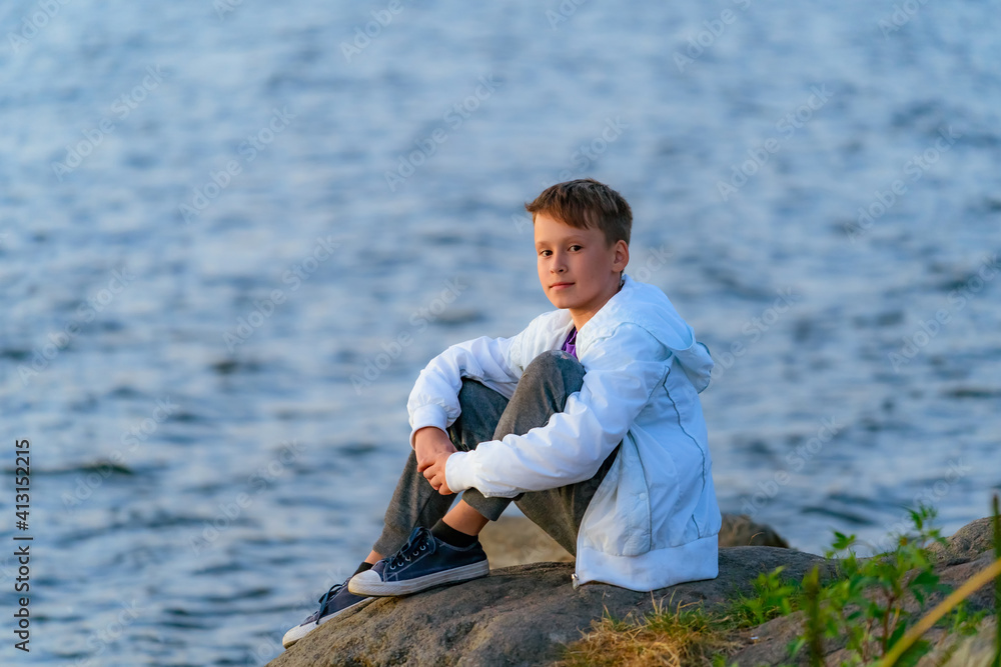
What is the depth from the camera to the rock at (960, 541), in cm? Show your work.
Opposite edges: (934, 561), (992, 527)
Actual size across the view ~ 20.5 cm
Size in pixels = sqrt((992 - 934)**2 + (561 - 527)**2) = 67 px
Focal length ~ 2090 px
Depth = focal length * actual size / size in pixels = 2090 * 20.5 / 67 = 639.5 cm
